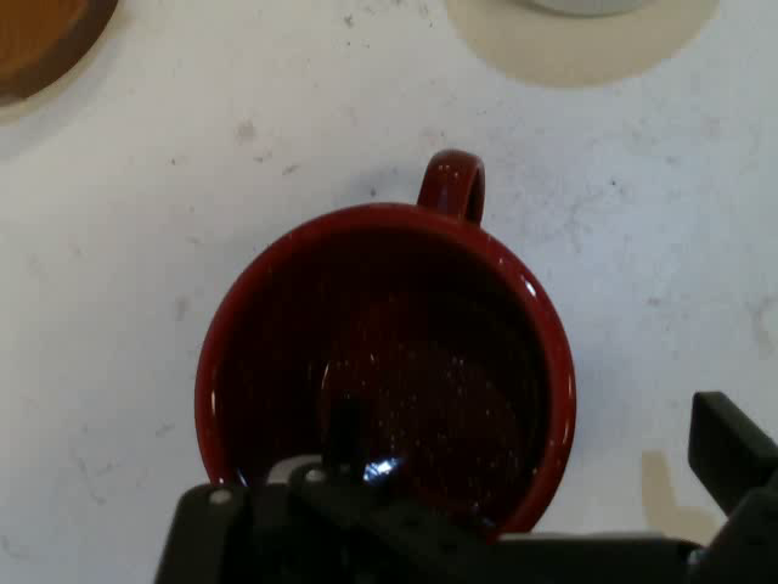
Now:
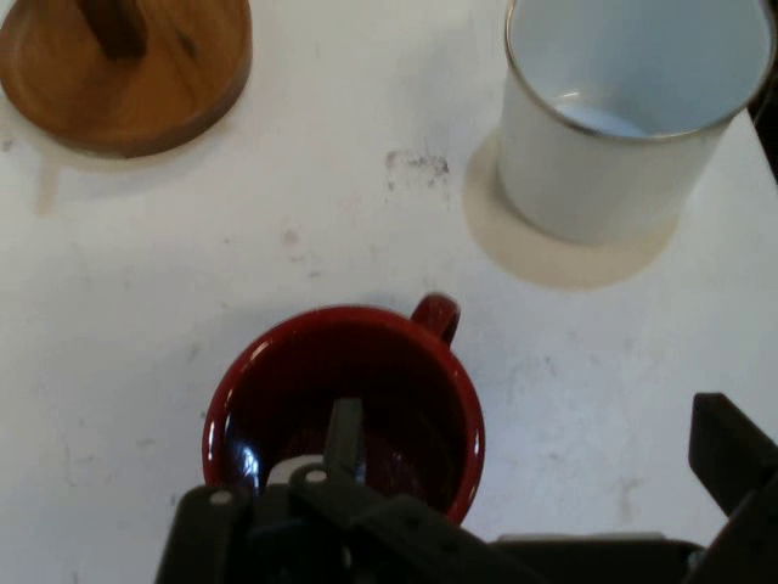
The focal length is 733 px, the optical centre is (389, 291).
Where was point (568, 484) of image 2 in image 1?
[681, 331]
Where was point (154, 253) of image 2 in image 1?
[95, 204]
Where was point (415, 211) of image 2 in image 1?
[387, 44]
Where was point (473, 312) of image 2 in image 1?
[500, 151]
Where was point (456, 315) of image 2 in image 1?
[479, 171]
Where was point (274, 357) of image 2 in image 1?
[255, 308]
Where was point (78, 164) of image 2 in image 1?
out of view
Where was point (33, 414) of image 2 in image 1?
[30, 434]
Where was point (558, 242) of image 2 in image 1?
[584, 22]
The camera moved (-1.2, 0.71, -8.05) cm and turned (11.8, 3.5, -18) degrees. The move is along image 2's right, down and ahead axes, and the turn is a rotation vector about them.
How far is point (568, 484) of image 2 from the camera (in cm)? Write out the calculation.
Same point in image 1: (681, 331)
Lens distortion: small
Corrected for the turn = (681, 331) rotated by (-11.8, -3.5, 18) degrees = (592, 566)
Disparity in y = 566 - 484 = 82 px
Pixels from centre = 566 - 291 = 275 px
Depth = (focal length × move down - pixels from centre × move ahead) / disparity = (733 × 0.71 - 275 × (-8.05)) / 82 = (520.43 - (-2213.75)) / 82 = 2734.18 / 82 = 33.3 cm
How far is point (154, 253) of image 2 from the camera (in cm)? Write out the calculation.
Same point in image 1: (95, 204)
Lens distortion: small
Corrected for the turn = (95, 204) rotated by (-11.8, -3.5, 18) degrees = (66, 258)
Disparity in x = 66 - 154 = -88 px
Pixels from centre = 66 - 389 = -323 px
Depth = (focal length × move right - pixels from centre × move ahead) / disparity = (733 × (-1.2) - (-323) × (-8.05)) / (-88) = (-879.6 - 2600.15) / (-88) = -3479.75 / (-88) = 39.5 cm
